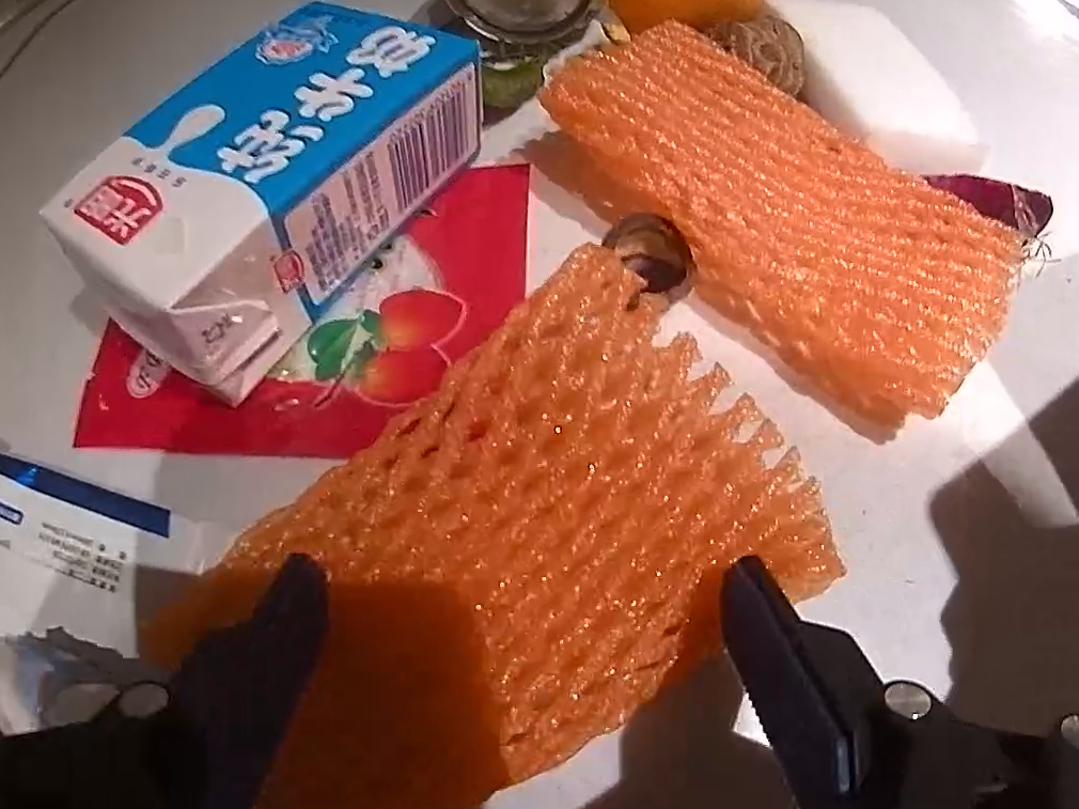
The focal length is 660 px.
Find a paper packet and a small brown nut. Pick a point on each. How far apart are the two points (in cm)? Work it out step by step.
Paper packet: pixel (21, 538), depth: about 12.4 cm
Small brown nut: pixel (652, 249), depth: about 15.2 cm
Difference in the image plane: about 16.7 cm
Depth difference = 15.2 - 12.4 = 2.8 cm
Straight-line distance = sqrt(difference in the image plane^2 + depth difference^2) = sqrt(16.7^2 + 2.8^2) = 16.9 cm
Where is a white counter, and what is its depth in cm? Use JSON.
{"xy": [1015, 67], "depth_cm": 24.3}
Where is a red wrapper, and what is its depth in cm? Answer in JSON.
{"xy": [417, 345], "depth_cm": 15.5}
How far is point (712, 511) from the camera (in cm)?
12.3
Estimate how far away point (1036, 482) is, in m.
0.136
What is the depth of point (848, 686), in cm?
7.4
